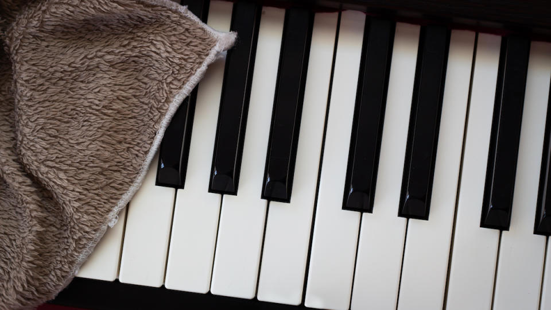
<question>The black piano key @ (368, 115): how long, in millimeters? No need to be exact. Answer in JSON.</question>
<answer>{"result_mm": 94}</answer>
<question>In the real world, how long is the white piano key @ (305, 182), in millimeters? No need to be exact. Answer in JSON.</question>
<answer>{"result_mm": 146}</answer>
